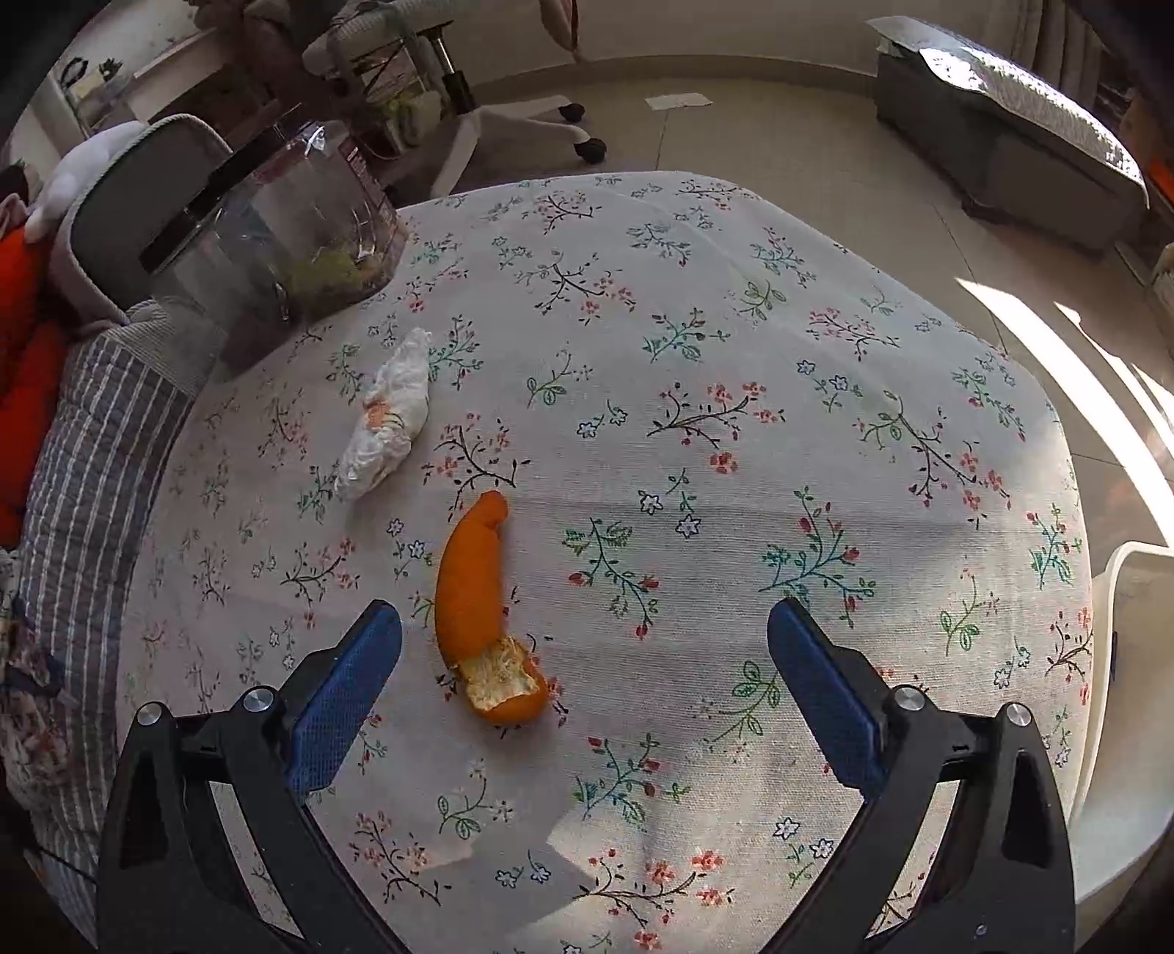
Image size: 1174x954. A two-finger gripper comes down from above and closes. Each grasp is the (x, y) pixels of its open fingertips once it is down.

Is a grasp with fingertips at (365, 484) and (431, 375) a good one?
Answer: No

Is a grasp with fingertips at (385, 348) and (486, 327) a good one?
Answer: No

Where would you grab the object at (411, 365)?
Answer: [[351, 418], [462, 427]]

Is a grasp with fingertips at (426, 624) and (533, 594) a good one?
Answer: Yes

